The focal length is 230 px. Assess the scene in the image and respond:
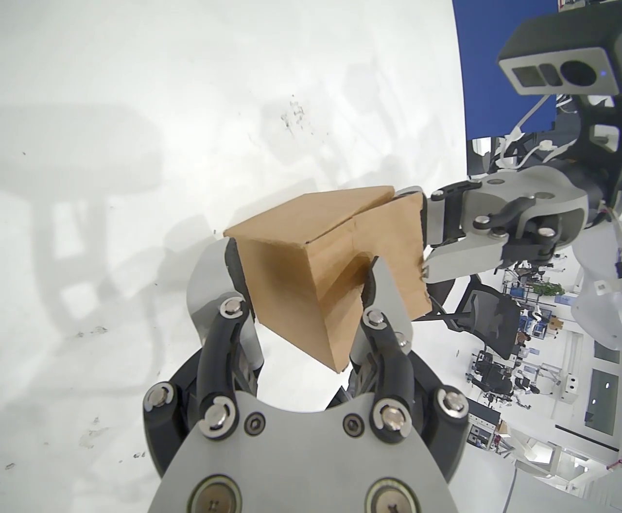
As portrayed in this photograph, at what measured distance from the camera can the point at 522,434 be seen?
171.77 inches

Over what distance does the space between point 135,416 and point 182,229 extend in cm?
11.8

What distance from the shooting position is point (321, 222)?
11.3 centimetres

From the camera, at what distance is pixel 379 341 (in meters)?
0.078

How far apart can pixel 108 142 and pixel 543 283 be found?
8.382m

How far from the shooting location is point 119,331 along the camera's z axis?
0.402 ft

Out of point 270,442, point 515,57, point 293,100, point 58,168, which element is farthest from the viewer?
point 293,100

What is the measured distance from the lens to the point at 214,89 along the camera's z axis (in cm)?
13.4

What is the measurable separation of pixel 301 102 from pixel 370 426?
0.675 feet

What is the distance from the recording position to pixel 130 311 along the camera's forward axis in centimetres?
12.5

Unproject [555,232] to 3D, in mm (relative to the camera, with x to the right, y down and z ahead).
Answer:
(149, -18, 126)

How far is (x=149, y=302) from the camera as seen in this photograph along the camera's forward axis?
0.430 feet

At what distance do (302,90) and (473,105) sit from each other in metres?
0.424

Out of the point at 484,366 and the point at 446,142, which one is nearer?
the point at 446,142

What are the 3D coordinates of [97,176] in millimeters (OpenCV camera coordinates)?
(-98, -41, 106)

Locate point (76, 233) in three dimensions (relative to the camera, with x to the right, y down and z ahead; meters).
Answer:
(-0.107, -0.014, 0.104)

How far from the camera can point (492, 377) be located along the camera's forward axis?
4205 millimetres

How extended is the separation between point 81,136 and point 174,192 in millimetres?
46

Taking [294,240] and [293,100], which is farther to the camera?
[293,100]

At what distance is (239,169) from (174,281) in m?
0.083

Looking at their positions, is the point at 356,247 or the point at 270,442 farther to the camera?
the point at 356,247

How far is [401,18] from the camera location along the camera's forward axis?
0.800ft

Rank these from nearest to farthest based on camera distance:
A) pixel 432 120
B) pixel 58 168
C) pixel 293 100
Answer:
pixel 58 168 → pixel 293 100 → pixel 432 120
